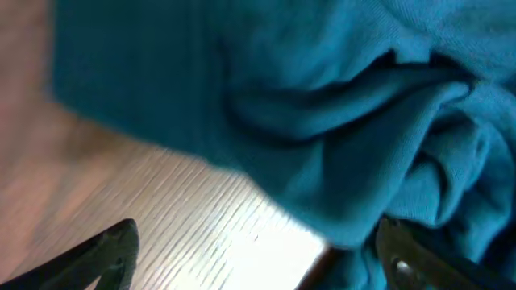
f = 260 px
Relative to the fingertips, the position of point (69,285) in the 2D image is lower.
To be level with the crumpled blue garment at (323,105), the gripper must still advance 57 mm.
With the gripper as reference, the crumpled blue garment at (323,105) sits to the right.
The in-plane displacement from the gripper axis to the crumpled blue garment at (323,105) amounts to 34 mm to the right and 34 mm up.
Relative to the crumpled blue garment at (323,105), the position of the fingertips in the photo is lower.
